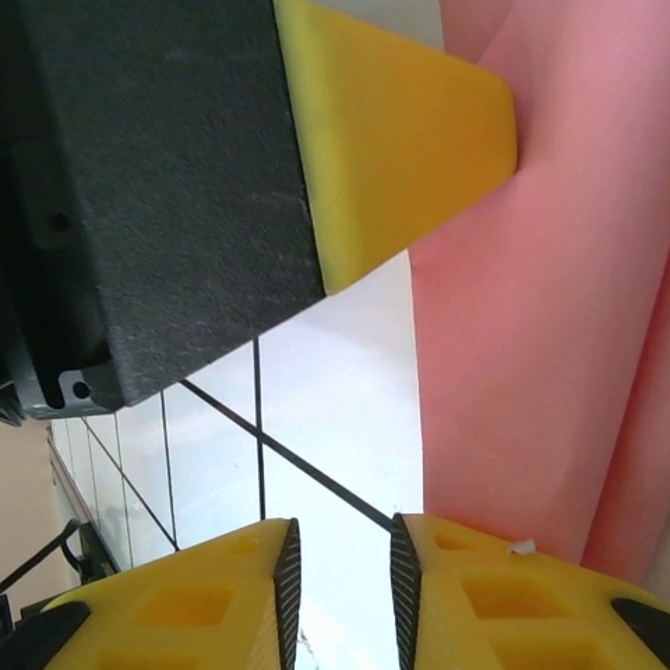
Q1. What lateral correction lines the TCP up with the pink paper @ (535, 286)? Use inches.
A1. 1.1 to the right

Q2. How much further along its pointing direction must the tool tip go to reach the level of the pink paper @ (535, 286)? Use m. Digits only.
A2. 0.012

